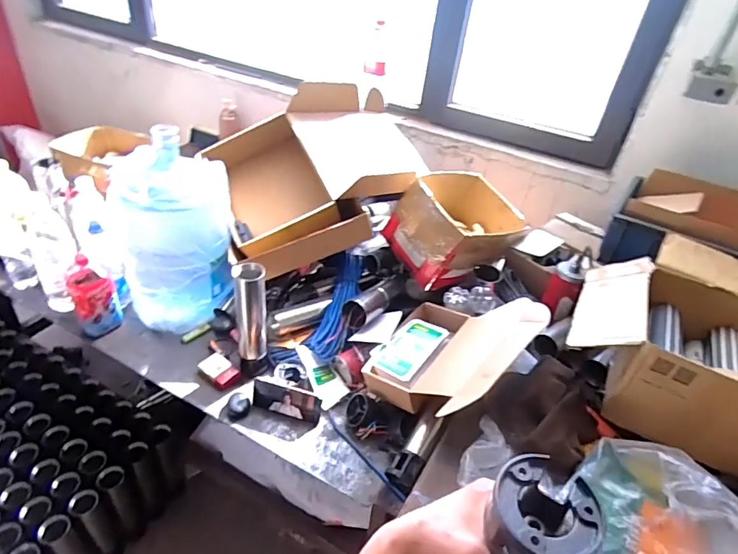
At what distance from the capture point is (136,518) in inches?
55.92

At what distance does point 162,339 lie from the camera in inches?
49.57

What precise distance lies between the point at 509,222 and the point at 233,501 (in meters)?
1.212

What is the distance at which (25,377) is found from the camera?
4.782 ft

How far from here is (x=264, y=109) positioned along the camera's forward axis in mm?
1943

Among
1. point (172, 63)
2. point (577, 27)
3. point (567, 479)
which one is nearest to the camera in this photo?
point (567, 479)

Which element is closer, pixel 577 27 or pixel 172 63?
pixel 577 27

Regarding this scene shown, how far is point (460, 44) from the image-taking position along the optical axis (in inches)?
63.39

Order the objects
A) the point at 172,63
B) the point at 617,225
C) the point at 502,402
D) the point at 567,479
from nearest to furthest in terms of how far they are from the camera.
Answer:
the point at 567,479 < the point at 502,402 < the point at 617,225 < the point at 172,63

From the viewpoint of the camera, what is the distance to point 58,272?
129.8 cm

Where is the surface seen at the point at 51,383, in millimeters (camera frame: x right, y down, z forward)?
(-960, 321, 1431)

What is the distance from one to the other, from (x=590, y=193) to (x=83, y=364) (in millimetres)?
2000

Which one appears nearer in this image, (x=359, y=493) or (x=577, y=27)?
(x=359, y=493)

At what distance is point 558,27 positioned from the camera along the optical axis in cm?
147.5

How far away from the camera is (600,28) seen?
4.624 feet

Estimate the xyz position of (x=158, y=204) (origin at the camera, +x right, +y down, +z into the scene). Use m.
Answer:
(-0.484, -0.166, 1.085)

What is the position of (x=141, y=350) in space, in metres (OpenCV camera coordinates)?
(-0.587, 0.190, 1.220)

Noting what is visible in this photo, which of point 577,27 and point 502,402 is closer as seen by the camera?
point 502,402

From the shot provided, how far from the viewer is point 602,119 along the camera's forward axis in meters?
1.508

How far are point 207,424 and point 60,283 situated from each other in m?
0.611

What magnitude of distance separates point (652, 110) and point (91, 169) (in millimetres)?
1789

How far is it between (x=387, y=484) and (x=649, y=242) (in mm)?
822

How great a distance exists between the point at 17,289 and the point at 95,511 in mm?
652
